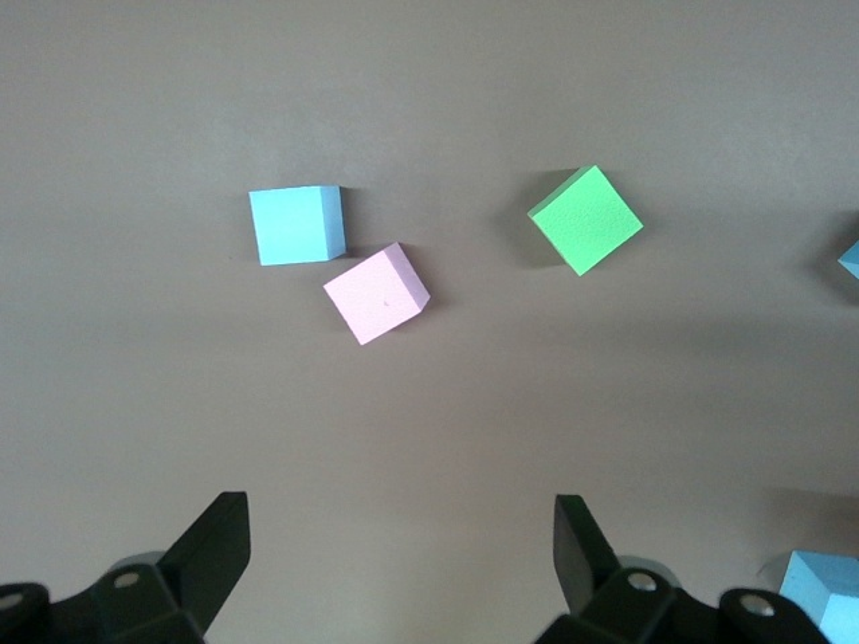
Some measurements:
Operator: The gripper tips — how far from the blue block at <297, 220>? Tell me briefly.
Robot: That's about 315 mm.
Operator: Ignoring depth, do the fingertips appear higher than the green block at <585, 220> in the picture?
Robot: No.
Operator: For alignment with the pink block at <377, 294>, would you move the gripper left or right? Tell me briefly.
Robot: For the pink block at <377, 294>, it's left.
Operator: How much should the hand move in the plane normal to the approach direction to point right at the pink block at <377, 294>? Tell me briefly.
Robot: It's 36 mm to the left and 66 mm up.
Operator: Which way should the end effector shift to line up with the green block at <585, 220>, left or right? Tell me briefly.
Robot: Right, as far as I can tell.
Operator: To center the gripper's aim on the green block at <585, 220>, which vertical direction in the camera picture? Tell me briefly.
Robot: Up, as the camera sees it.
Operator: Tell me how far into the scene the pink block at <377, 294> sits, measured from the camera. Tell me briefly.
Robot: Roughly 431 mm from the viewpoint.
